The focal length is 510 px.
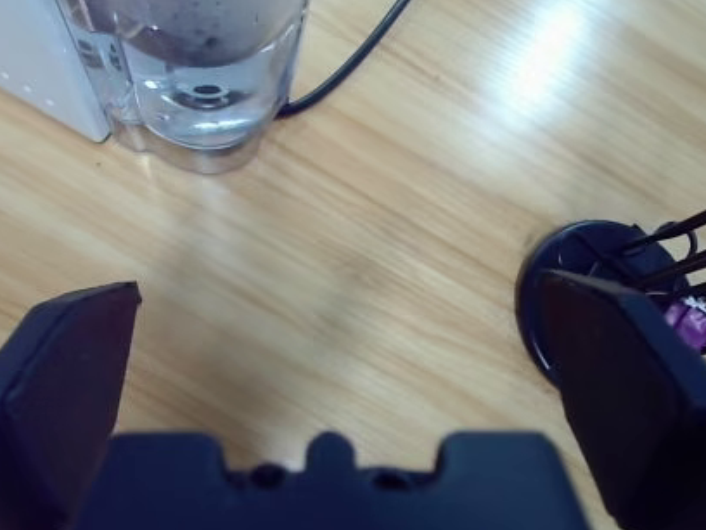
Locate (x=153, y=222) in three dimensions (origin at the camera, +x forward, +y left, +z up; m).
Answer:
(0.257, 0.101, 0.021)

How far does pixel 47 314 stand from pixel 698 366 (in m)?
0.105

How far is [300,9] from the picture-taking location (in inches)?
8.63

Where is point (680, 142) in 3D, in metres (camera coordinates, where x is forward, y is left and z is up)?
(0.351, -0.212, 0.078)

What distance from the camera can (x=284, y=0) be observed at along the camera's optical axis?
19.0 cm

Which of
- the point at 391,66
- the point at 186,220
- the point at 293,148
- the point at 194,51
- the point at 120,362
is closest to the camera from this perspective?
the point at 120,362

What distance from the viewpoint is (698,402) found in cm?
7.1

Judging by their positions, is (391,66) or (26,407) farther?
(391,66)

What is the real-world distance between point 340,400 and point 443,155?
6.09 inches

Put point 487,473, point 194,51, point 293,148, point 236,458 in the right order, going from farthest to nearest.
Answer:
1. point 293,148
2. point 236,458
3. point 194,51
4. point 487,473

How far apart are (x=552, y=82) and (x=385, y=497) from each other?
34.6 centimetres

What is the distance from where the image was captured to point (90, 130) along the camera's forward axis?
0.820 feet

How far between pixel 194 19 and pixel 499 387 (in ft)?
0.714

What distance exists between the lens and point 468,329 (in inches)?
10.94

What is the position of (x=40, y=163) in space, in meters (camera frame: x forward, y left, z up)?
(0.253, 0.155, 0.050)

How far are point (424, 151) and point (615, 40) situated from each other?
168 millimetres

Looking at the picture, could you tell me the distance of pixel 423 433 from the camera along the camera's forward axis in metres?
0.255

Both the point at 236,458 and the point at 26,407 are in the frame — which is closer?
the point at 26,407

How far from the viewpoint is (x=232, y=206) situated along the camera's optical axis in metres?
0.269

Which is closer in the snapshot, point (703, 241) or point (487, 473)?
point (487, 473)

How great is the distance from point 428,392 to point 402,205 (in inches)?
4.08

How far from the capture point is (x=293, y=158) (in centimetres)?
28.6

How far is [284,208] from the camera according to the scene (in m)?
0.275
